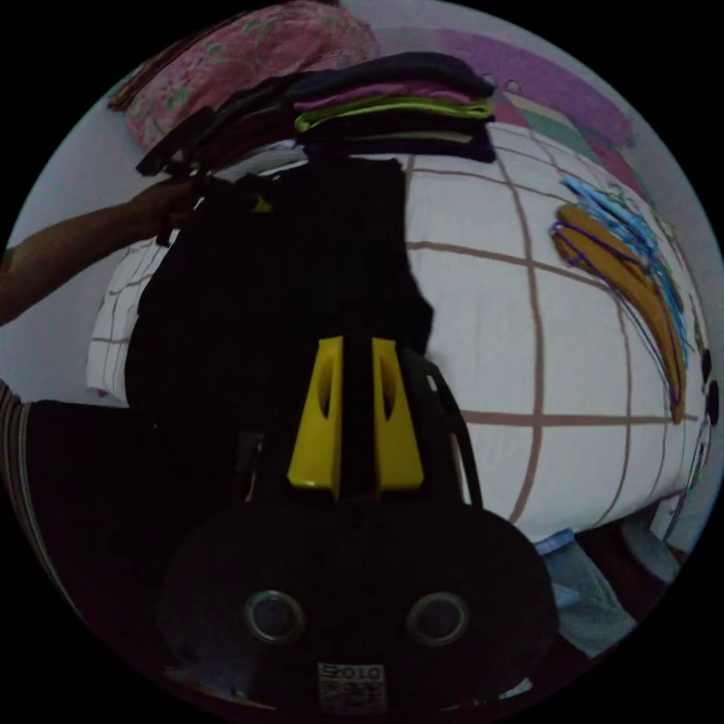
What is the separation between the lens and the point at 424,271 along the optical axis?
7.46 inches

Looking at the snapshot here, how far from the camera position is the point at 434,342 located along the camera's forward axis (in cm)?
17.5

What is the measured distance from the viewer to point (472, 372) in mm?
164

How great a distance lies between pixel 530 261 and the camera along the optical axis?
0.561 feet

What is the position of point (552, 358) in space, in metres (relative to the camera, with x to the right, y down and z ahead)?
(0.178, -0.011, 0.151)

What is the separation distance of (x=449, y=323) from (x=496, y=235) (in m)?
0.135

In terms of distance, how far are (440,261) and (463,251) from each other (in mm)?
31

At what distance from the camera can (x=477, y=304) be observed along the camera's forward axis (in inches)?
6.84

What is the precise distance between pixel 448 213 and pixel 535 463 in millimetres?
279

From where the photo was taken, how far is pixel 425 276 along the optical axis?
0.618ft

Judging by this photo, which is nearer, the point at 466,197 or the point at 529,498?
the point at 529,498

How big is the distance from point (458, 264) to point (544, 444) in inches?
7.48

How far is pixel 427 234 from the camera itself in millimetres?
197

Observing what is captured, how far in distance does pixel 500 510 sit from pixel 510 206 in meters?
0.350

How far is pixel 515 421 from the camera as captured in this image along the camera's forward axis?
14.9 centimetres

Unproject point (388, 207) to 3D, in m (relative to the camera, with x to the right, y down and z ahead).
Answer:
(0.029, -0.191, 0.203)

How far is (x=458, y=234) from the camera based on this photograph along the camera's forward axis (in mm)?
191

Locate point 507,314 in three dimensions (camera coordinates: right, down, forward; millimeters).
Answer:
(135, -52, 167)
